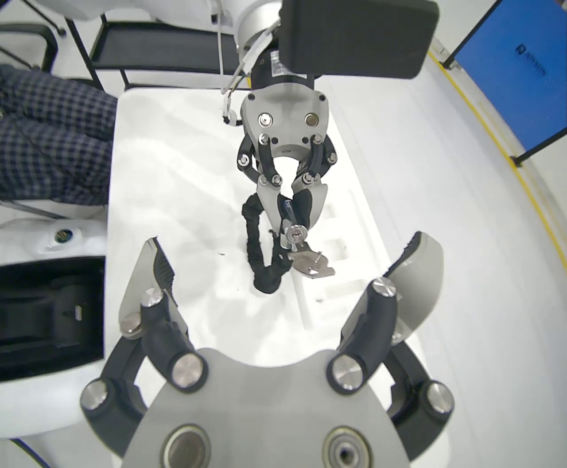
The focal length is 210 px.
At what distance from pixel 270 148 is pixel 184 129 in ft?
1.469

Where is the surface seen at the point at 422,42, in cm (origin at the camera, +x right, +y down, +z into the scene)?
(6.7, -8.1, 8.5)

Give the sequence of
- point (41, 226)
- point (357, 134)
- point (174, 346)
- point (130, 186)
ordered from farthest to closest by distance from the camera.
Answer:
point (357, 134)
point (41, 226)
point (130, 186)
point (174, 346)

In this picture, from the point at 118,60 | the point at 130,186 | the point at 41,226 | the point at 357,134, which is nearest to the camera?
the point at 130,186

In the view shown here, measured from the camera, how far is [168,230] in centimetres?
42.6

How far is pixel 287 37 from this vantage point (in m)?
0.087

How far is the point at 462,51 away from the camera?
81.05 inches

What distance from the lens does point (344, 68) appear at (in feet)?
0.319

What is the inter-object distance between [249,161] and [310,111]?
67 mm

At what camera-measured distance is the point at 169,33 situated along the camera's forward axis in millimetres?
939

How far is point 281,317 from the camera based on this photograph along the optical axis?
0.414 meters

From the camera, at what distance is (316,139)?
0.174 meters

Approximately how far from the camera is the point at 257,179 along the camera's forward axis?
0.188 m

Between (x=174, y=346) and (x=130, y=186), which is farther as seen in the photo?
(x=130, y=186)

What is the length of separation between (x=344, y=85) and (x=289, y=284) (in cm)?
195.1

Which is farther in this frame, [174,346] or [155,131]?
[155,131]

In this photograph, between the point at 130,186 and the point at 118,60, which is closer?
the point at 130,186

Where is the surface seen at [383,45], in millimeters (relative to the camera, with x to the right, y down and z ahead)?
(50, -81, 89)

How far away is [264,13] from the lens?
0.522 feet

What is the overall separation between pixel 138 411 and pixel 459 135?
269.6 centimetres

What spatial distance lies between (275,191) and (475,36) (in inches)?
132.40

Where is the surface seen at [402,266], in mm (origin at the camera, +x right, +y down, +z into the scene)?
(52, 17, 82)

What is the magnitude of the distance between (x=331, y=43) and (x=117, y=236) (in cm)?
46.6
